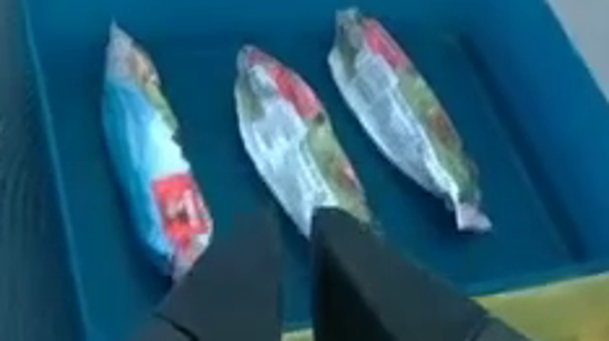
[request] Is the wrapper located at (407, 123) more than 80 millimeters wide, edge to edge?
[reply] No.
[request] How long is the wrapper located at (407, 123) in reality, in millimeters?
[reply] Approximately 134 millimeters.
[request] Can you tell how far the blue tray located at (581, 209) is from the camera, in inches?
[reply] I'd estimate 16.2 inches.
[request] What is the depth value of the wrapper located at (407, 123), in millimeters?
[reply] The depth is 421 millimeters.
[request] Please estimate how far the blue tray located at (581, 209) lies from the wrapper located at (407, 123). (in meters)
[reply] 0.095 meters
